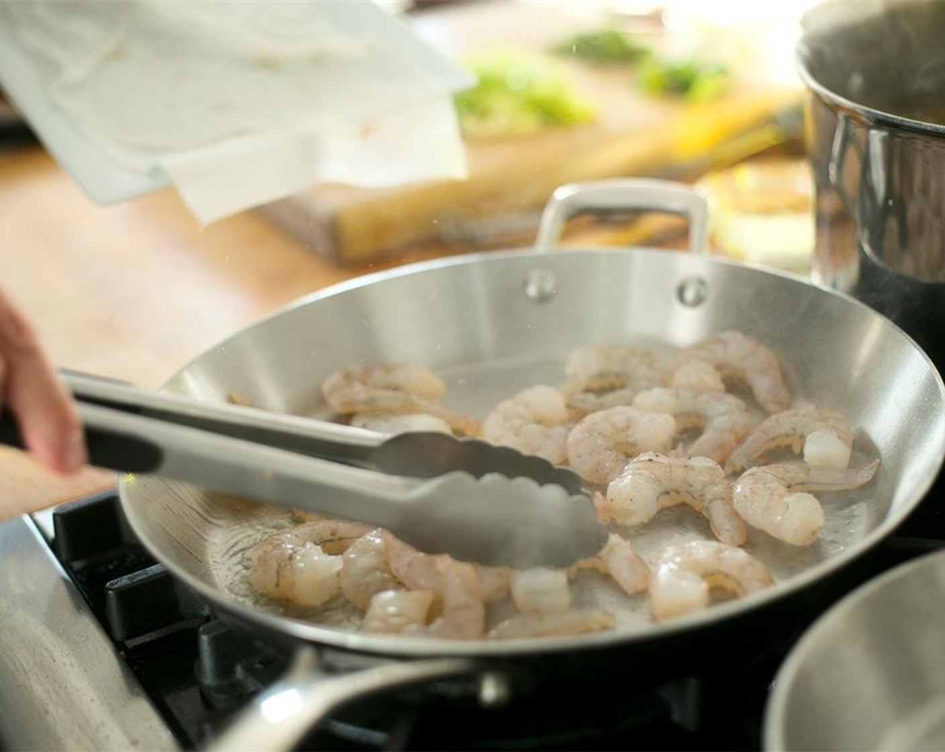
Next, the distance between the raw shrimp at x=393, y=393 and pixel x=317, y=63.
17.0 cm.

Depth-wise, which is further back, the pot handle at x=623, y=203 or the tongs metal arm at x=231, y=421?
The pot handle.

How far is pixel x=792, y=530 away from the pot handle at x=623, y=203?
21.2 cm.

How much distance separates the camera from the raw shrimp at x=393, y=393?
78.5 cm.

